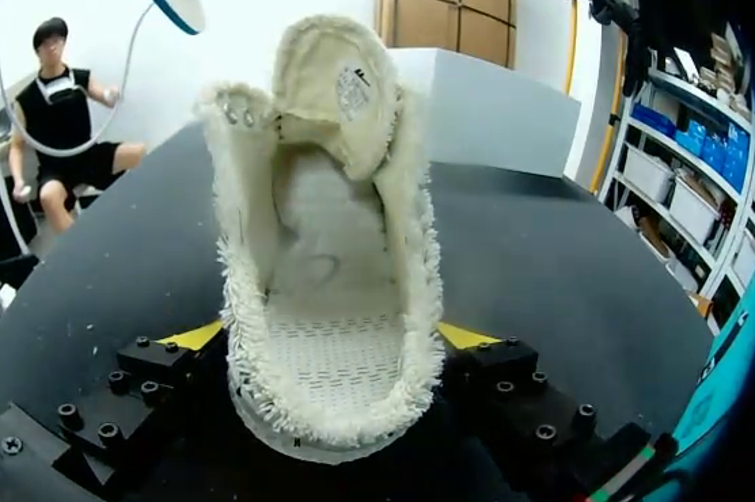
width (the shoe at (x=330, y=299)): 7.9 cm
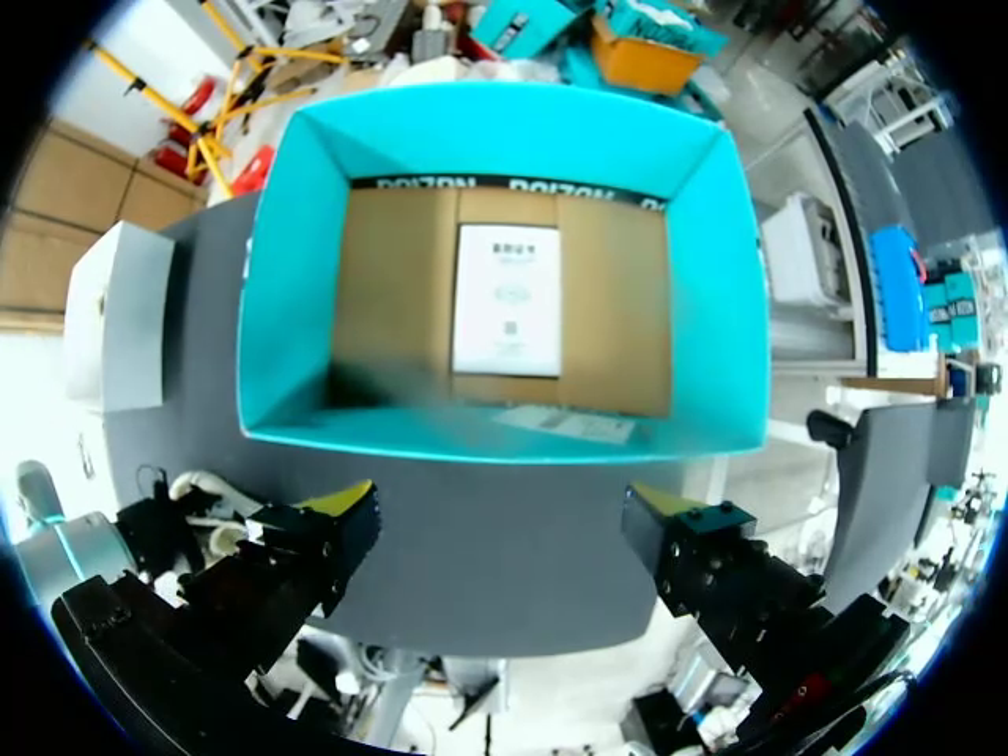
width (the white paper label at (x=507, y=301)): 11.2 cm
